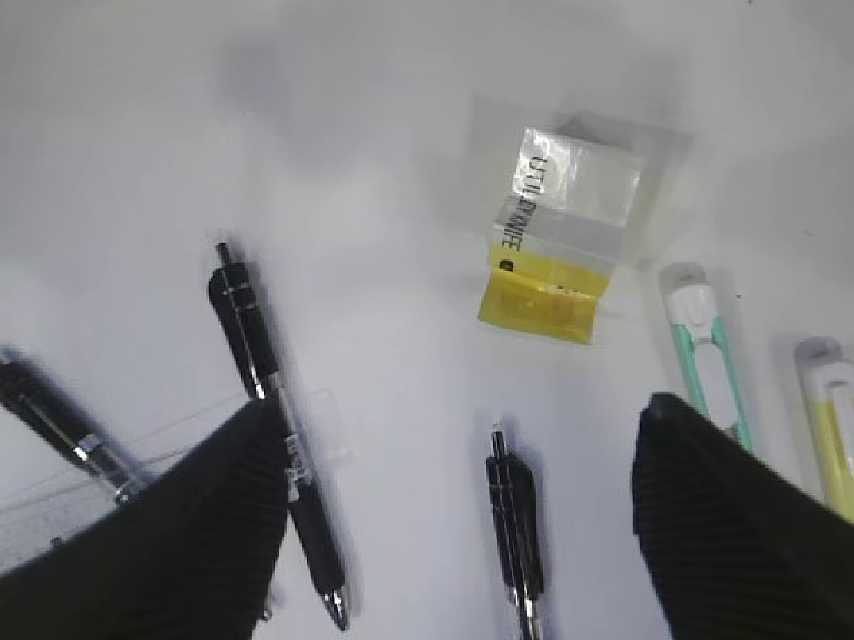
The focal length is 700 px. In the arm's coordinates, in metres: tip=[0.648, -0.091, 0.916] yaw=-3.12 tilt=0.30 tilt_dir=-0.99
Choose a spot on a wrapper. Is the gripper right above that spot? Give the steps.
Wrapper: at (558, 245)
Going straight down, the gripper lands at: (506, 284)
Gap right in the image ~ 0.016 m
Gap up in the image ~ 0.017 m
Image right, in the arm's axes = (cos(yaw), sin(yaw)) = (cos(-3.12), sin(-3.12)) = (-1.000, -0.022)
Image up, in the arm's axes = (-sin(yaw), cos(yaw)) = (0.022, -1.000)
Move = gap right * image right + gap up * image up = 0.016 * (-1.000, -0.022) + 0.017 * (0.022, -1.000) = (-0.016, -0.017) m
New position = tip + move = (0.648, -0.091) + (-0.016, -0.017) = (0.632, -0.108) m
Distance to move = sqrt((-0.016)**2 + (-0.017)**2) = 0.023 m
Lined up (within 0.02 m)? 0.023 >= 0.02, so no
